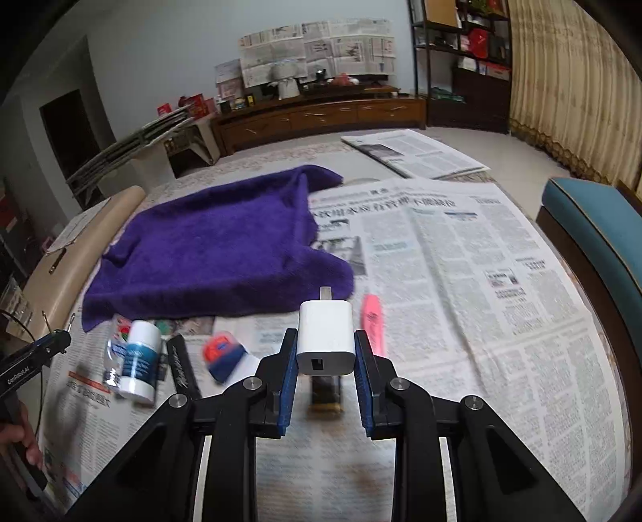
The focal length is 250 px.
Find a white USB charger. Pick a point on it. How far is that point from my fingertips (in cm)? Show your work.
Where the fingertips would meet: pixel (327, 342), depth ≈ 12.9 cm
White USB charger: pixel (326, 332), depth ≈ 10.5 cm
Ahead = object depth - fingertip depth = 10.5 - 12.9 = -2.4 cm
Right of the fingertips ≈ -0.1 cm
Down from the fingertips ≈ -1.1 cm
Total distance = √(ahead² + right² + down²) = √((-2.4)² + (-0.1)² + (-1.1)²) = 2.6 cm
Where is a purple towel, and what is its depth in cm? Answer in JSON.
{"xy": [230, 249], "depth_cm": 28.3}
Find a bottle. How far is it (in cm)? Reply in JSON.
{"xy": [137, 385], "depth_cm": 14.8}
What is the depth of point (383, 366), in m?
0.086
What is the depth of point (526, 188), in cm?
108.5
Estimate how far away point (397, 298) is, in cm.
21.1
